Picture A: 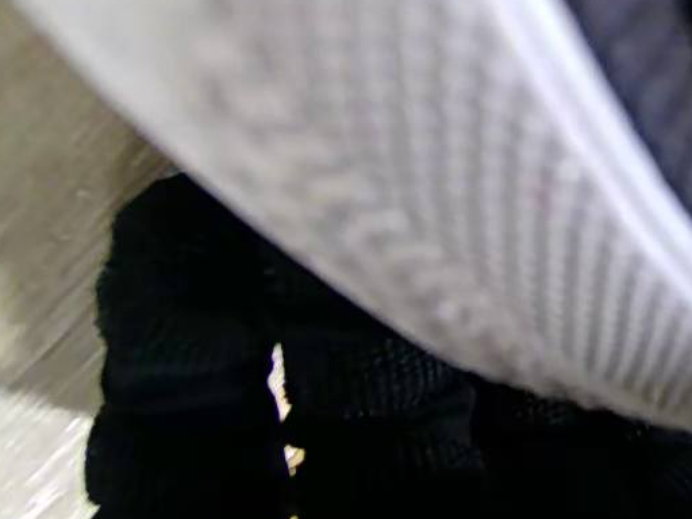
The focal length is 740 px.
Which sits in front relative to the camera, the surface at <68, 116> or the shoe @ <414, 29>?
The shoe @ <414, 29>.
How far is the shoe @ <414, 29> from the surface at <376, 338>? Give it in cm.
5.0 centimeters.
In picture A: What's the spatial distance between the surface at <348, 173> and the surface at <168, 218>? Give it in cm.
4.5 centimeters.
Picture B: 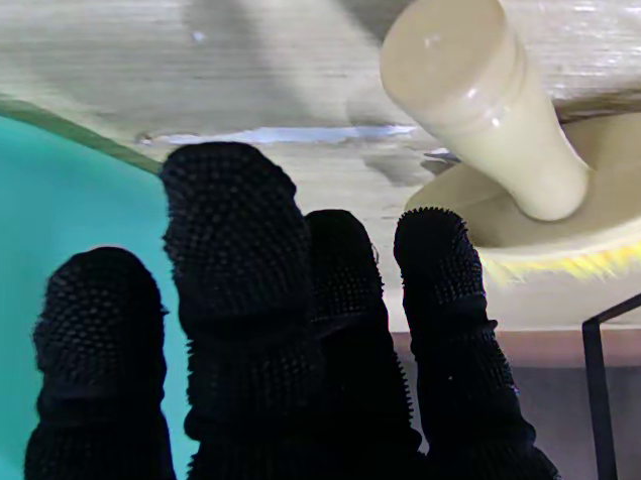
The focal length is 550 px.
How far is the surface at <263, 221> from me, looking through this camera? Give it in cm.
6.8 centimeters.
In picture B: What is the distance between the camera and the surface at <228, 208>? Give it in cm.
6.7 centimeters.
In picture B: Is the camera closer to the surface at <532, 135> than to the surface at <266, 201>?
No.
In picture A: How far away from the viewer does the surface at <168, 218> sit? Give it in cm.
8.7 centimeters.
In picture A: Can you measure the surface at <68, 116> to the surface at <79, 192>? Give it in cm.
1.1 centimeters.
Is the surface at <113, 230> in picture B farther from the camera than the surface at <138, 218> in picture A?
Yes.
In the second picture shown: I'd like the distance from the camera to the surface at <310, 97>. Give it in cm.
12.7 centimeters.
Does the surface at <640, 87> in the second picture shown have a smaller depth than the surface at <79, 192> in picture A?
No.
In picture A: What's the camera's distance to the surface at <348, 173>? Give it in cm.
4.6 centimeters.
